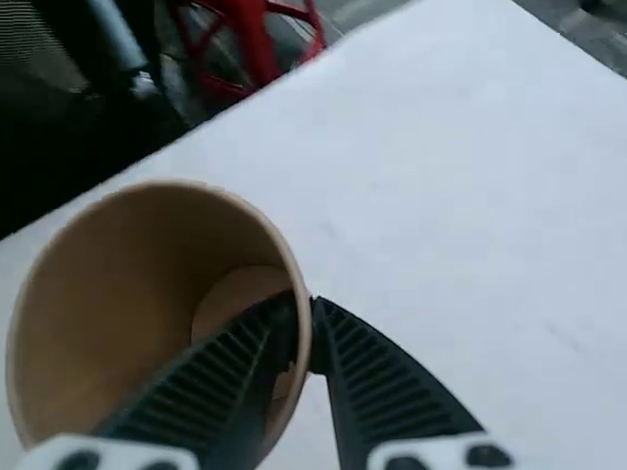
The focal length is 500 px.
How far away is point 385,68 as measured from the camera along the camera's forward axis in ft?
1.58

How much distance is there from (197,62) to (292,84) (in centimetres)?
104.6

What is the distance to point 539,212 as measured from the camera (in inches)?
15.53

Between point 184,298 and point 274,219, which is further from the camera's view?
point 274,219

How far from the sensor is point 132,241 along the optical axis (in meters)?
0.16

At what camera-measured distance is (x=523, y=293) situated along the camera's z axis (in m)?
0.37

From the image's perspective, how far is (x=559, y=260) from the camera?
37.7 centimetres

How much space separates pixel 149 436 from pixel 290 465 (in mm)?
293

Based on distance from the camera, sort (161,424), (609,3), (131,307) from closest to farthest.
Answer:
1. (161,424)
2. (131,307)
3. (609,3)

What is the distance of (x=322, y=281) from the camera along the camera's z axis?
0.40m

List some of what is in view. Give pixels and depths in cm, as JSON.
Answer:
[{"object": "red chair", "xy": [237, 19], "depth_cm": 119.5}]

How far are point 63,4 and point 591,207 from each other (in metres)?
0.67

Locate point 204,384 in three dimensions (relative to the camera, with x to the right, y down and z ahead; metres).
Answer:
(-0.021, 0.029, 0.099)

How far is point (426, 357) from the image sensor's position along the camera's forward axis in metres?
0.36

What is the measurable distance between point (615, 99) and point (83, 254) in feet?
1.46

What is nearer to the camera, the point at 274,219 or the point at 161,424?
the point at 161,424

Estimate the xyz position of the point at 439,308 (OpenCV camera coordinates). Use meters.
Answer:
(0.096, 0.056, 0.378)

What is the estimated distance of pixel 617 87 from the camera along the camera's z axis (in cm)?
42.9
